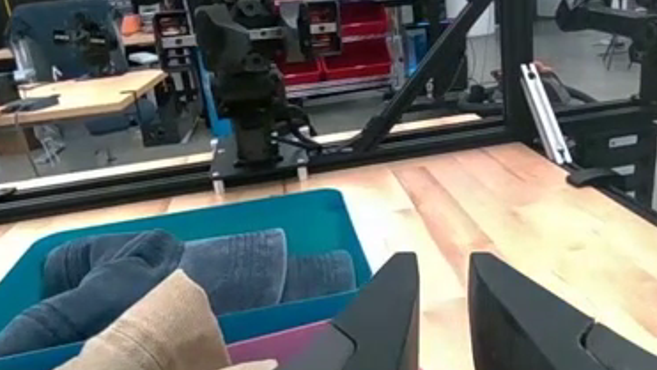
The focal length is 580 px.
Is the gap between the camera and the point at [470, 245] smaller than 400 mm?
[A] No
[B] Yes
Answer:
A
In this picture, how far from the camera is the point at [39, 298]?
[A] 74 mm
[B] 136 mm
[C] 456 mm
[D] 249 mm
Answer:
C
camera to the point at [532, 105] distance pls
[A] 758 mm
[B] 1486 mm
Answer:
A
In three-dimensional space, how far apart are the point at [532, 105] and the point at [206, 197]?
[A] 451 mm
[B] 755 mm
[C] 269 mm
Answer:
A
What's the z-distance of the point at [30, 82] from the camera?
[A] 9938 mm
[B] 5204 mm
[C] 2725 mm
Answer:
C
